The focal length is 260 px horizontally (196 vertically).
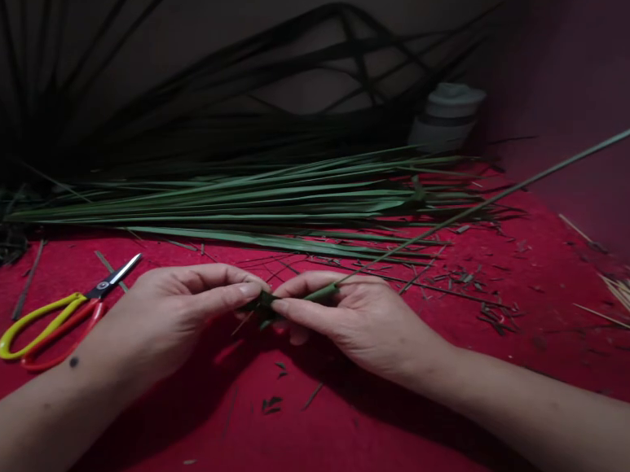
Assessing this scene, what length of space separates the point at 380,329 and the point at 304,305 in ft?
0.160

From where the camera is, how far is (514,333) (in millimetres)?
216

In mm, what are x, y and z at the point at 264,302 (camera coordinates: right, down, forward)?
(-37, 65, 179)

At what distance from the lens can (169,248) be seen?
300mm

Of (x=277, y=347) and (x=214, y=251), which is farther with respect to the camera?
(x=214, y=251)

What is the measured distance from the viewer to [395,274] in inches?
10.34

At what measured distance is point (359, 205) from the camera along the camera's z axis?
0.320 m

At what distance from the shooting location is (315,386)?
0.179m

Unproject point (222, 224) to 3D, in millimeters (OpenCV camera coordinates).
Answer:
(-116, -19, 313)

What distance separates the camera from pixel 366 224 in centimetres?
31.6

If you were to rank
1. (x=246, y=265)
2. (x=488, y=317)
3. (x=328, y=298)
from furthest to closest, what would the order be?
(x=246, y=265), (x=488, y=317), (x=328, y=298)

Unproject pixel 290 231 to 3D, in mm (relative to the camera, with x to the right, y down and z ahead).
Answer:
(-31, -5, 310)

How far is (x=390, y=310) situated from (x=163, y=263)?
0.258 metres

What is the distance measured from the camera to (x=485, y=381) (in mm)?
132

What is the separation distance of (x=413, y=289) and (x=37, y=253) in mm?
462

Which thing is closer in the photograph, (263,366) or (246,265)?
(263,366)

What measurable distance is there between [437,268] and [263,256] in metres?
0.180

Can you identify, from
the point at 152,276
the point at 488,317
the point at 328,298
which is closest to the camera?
the point at 152,276

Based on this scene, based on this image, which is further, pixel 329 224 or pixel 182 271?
pixel 329 224

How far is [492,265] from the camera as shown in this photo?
270mm

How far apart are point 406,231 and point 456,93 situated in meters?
0.247

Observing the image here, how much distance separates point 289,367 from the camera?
19.0cm

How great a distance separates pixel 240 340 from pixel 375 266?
0.527ft
